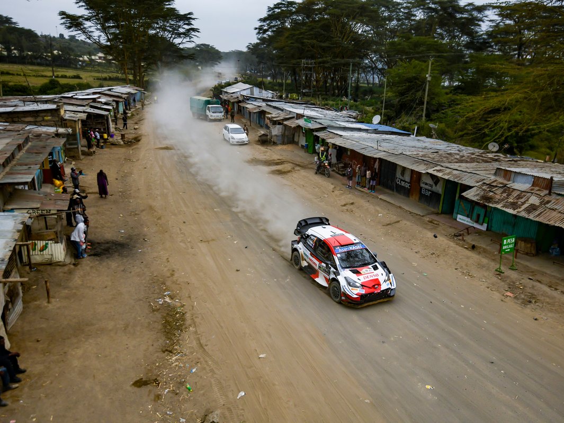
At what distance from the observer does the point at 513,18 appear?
47.5ft

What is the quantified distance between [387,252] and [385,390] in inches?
276

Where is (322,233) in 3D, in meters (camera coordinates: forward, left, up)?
(11.78, -1.20, -0.65)

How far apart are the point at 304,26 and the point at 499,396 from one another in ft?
204

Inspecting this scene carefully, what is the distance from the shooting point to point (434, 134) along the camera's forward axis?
98.0ft

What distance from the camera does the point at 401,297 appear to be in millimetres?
10931

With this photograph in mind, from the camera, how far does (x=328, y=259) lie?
10977 mm

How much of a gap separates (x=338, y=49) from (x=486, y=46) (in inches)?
798

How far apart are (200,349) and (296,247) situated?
4.64 meters

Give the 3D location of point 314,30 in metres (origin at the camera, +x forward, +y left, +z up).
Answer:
(57.52, -4.72, 26.24)

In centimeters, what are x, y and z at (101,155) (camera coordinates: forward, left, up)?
(2781, 1249, 385)

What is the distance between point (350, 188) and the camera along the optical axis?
72.1 feet

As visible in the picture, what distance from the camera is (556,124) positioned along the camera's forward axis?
445 inches

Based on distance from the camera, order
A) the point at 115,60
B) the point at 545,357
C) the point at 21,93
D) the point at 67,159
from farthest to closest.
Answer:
the point at 115,60, the point at 21,93, the point at 67,159, the point at 545,357

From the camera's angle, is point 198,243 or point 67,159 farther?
point 67,159

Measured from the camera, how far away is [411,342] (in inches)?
355

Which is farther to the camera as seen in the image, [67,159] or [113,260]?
[67,159]

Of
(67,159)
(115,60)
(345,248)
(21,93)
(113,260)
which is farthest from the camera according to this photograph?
(115,60)

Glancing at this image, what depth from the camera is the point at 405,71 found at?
1570 inches

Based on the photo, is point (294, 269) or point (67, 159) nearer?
point (294, 269)

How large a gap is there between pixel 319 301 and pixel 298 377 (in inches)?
116

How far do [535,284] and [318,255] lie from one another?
6719 mm

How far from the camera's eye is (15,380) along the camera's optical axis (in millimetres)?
7620
